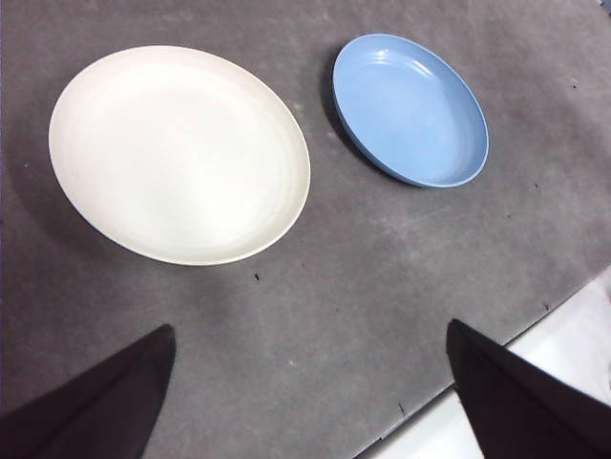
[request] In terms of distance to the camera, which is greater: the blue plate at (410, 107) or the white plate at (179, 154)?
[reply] Looks like the blue plate.
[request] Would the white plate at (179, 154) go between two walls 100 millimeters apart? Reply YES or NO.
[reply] NO.
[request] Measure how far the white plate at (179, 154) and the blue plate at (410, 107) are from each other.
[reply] My estimate is 279 millimeters.
